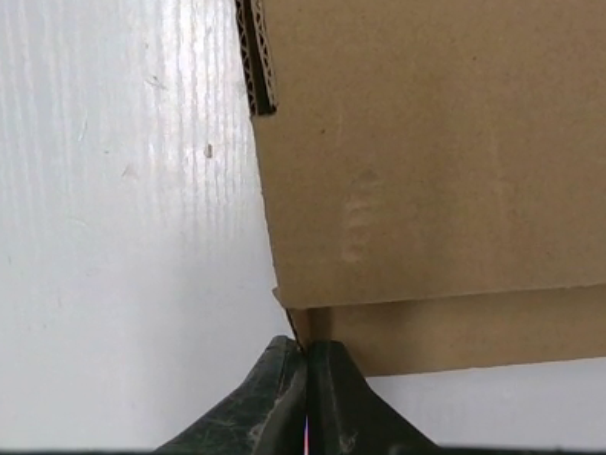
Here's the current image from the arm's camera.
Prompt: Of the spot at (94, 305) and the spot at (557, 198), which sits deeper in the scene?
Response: the spot at (94, 305)

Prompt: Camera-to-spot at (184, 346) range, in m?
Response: 0.200 m

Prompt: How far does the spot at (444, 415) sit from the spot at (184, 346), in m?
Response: 0.090 m

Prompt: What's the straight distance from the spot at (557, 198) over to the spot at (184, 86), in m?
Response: 0.121 m

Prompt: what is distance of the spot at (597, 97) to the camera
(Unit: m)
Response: 0.112 m

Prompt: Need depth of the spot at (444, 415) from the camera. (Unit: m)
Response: 0.193 m

